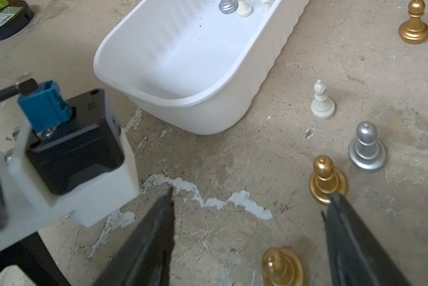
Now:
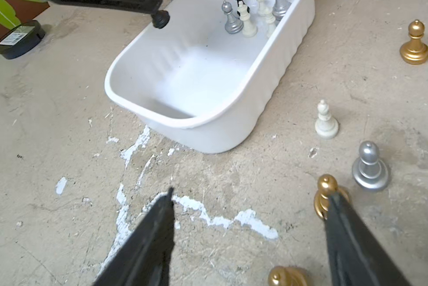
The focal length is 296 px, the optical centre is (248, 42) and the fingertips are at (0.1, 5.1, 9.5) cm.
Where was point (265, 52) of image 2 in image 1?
[260, 32]
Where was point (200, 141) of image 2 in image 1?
[193, 122]
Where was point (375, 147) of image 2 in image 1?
[372, 127]
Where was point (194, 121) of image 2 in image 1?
[187, 102]
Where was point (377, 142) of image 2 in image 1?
[375, 122]
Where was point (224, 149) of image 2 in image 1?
[217, 130]
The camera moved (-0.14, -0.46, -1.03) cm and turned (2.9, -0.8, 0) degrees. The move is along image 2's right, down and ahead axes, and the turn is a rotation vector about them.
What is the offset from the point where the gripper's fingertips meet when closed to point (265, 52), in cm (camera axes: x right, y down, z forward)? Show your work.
Match in image 1: (260, 32)
Lens distortion: small
With the camera's turn undone = (260, 32) rotated by (-2.9, 0.8, 0) degrees = (264, 47)
Parallax in y = 47 − 52 = -5 px, too small to triangulate
Depth ≈ 25.3 cm
Right of the camera = (x − centre x) × depth / focal length = (265 − 248) × 25.3 / 296 = 1.5 cm
Down from the camera = (y − centre y) × depth / focal length = (52 − 42) × 25.3 / 296 = 0.9 cm
From the fingertips = (right, down, depth) − fingertips = (1.5, 0.9, 25.3) − (0.1, 5.1, 9.5) = (1.4, -4.2, 15.8) cm
Between the fingers? no
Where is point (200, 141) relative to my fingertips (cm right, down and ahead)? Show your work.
Match in image 1: (193, 122)
Lens distortion: small
With the camera's turn undone = (193, 122) rotated by (-2.9, 0.8, 0) degrees = (196, 138)
Parallax in x = 196 − 200 = -4 px, too small to triangulate
Depth ≈ 24.3 cm
Right of the camera ≈ -3.9 cm
Down from the camera ≈ 7.6 cm
From the fingertips = (right, down, depth) − fingertips = (-3.9, 7.6, 24.3) − (0.1, 5.1, 9.5) = (-4.0, 2.5, 14.8) cm
Between the fingers? no
